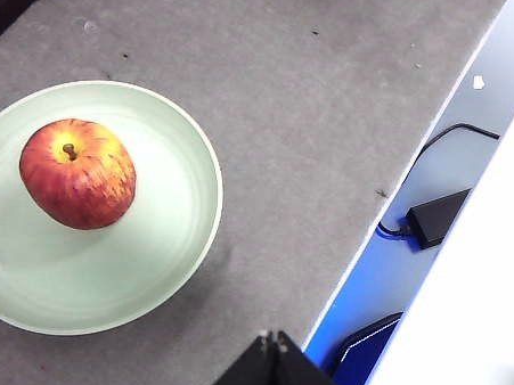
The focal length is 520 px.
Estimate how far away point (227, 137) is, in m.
0.422
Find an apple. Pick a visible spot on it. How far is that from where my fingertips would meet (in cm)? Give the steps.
Where the fingertips would meet: at (272, 349), depth ~ 13.3 cm
Apple: at (79, 173), depth ~ 33.5 cm
Forward = object depth - fingertip depth = 33.5 - 13.3 = 20.2 cm
Right of the fingertips ~ -12.5 cm
Down from the fingertips ~ -7.3 cm
Distance = sqrt(forward**2 + right**2 + down**2) = sqrt(20.2**2 + (-12.5)**2 + (-7.3)**2) = 24.9 cm
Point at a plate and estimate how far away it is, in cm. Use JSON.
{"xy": [35, 278], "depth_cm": 37.7}
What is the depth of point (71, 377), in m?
0.360
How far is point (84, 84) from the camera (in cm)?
41.1
